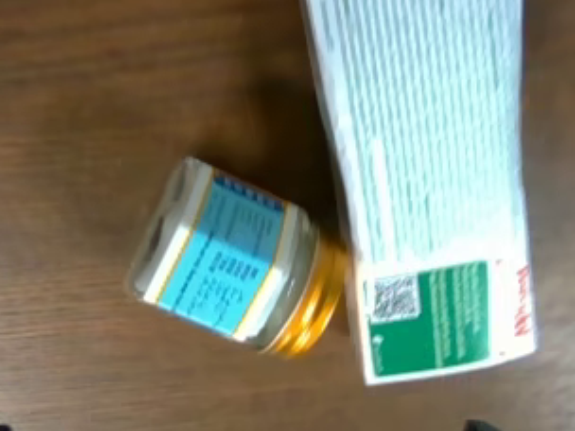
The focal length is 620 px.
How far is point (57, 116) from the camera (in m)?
0.18
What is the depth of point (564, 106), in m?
0.18
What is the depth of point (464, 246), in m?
0.16
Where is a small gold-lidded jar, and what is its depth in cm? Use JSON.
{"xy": [239, 267], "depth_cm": 15.3}
